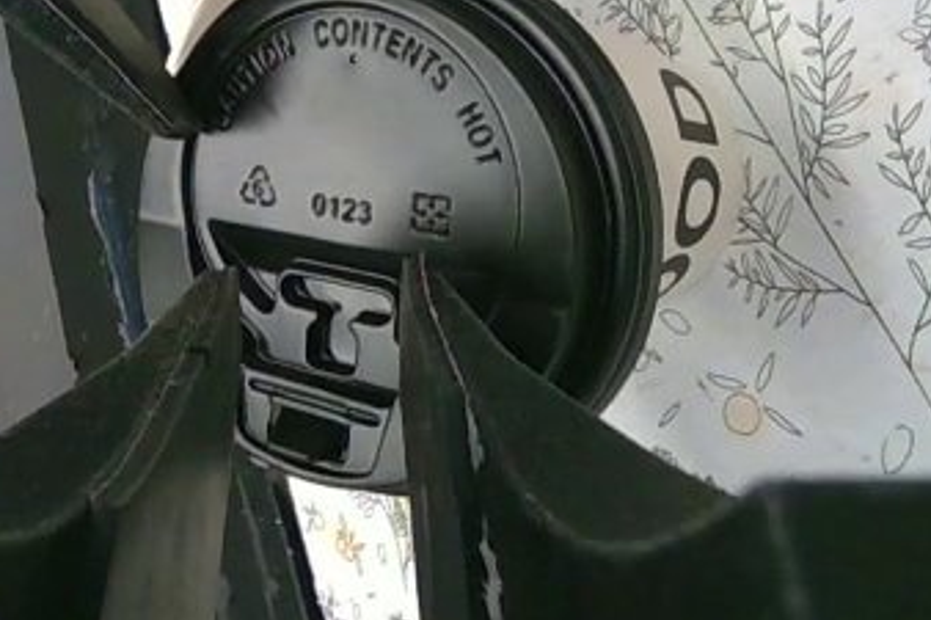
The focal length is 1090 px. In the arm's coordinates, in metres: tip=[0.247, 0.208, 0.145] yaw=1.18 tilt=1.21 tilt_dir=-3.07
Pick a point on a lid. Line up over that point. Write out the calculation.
Lid: at (403, 103)
Spot straight below the gripper: (790, 291)
Error right in the picture ≈ 0.003 m
Error up in the picture ≈ 0.027 m
Picture right, in the arm's axes = (cos(yaw), sin(yaw)) = (cos(1.18), sin(1.18)) = (0.381, 0.925)
Picture up, in the arm's axes = (-sin(yaw), cos(yaw)) = (-0.925, 0.381)
Move = error right * picture right + error up * picture up = 0.003 * (0.381, 0.925) + 0.027 * (-0.925, 0.381) = (-0.024, 0.013) m
New position = tip + move = (0.247, 0.208) + (-0.024, 0.013) = (0.223, 0.221) m
Length of the move = sqrt((-0.024)^2 + 0.013^2) = 0.027 m
Lined up already (within 0.02 m)? 0.027 >= 0.02, so no
